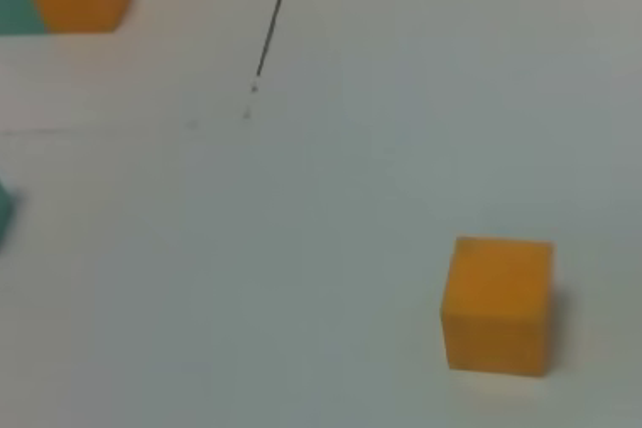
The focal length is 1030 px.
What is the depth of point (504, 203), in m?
0.48
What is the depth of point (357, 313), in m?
0.45
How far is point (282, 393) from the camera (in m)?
0.43
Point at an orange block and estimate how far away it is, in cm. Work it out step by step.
Location: (494, 310)
Endpoints: (493, 370), (500, 239)
Span in the image = √((500 − 493)² + (370 − 239)²) = 131 px
True span ≈ 5.3 cm
Depth = focal length × true span / span in the image = 1030 × 5.3 / 131 = 41.7 cm
